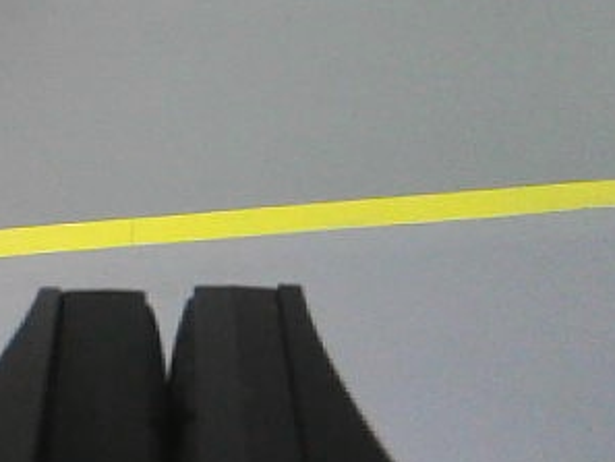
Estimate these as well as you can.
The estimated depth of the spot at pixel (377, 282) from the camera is 1.36 metres.
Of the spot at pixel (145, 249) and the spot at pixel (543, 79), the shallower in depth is the spot at pixel (145, 249).
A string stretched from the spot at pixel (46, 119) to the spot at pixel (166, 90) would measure 0.21 metres.
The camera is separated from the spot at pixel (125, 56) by 1.77 metres.
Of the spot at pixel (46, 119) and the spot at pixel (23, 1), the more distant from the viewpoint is the spot at pixel (23, 1).
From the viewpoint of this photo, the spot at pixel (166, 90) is 1.69 metres away.
